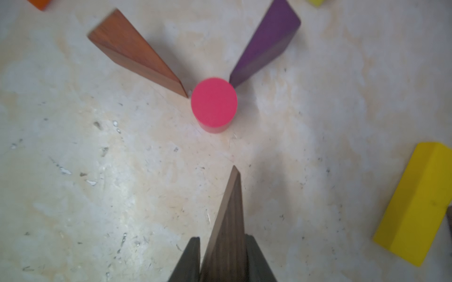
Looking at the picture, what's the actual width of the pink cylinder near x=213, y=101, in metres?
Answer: 0.031 m
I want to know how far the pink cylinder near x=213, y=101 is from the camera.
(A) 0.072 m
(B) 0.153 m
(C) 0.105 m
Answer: C
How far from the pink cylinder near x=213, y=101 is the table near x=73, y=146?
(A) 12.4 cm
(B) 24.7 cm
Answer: A
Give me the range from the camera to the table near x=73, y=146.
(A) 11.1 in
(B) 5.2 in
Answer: B
